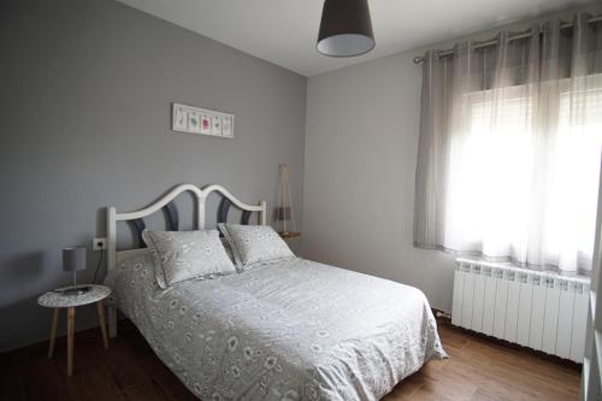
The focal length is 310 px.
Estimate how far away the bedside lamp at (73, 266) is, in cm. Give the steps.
Opposite edges: (75, 246), (78, 293)
True size ~ 31.4 cm
Size in pixels = sqrt((78 - 75)**2 + (293 - 246)**2) = 47 px
Depth = focal length * true size / size in pixels = 310 * 31.4 / 47 = 207.1 cm
